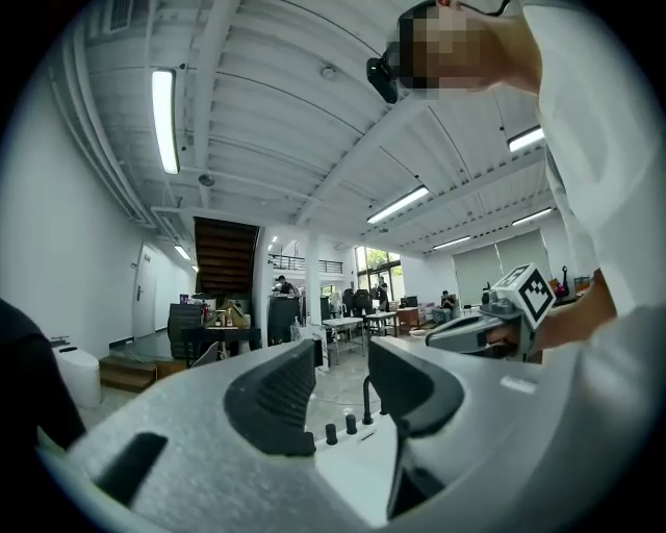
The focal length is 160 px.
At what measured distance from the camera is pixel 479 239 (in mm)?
4602

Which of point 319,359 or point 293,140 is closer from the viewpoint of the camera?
point 293,140

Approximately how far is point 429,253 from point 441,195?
397.7 cm

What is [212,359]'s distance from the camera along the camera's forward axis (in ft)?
3.473

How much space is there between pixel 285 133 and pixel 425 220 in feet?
11.291

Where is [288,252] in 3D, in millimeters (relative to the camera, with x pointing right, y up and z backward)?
(-1515, 411, -4886)

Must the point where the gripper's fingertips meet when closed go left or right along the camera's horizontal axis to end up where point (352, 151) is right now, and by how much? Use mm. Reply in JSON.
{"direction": "right", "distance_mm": 183}

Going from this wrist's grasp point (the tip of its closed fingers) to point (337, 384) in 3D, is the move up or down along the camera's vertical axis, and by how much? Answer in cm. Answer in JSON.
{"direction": "down", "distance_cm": 162.3}

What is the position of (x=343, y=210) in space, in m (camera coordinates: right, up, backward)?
(0.154, 1.087, -3.027)

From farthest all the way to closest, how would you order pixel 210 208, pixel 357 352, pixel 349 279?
pixel 349 279 → pixel 357 352 → pixel 210 208

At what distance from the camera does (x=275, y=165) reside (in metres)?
1.786

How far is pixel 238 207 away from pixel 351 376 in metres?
3.360

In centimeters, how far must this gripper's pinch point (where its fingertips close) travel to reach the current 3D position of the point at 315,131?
198.7

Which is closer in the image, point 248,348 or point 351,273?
point 248,348

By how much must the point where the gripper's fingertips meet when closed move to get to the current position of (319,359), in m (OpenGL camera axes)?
(-0.260, -1.417, -2.109)

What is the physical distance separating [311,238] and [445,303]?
199.89 inches

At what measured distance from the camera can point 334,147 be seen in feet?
5.306

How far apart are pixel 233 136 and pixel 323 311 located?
10.632ft

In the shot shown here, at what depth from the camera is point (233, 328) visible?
177.5 cm

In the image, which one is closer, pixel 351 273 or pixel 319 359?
pixel 319 359

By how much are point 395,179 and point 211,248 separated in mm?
3876

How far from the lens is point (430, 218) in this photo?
333.5 centimetres

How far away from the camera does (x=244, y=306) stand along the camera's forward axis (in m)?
3.021

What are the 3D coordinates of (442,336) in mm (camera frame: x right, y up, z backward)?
(147, -99, -181)

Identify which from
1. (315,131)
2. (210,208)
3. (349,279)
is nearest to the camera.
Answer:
(315,131)

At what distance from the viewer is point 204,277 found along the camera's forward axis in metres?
3.240

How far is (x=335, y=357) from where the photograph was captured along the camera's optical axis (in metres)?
2.860
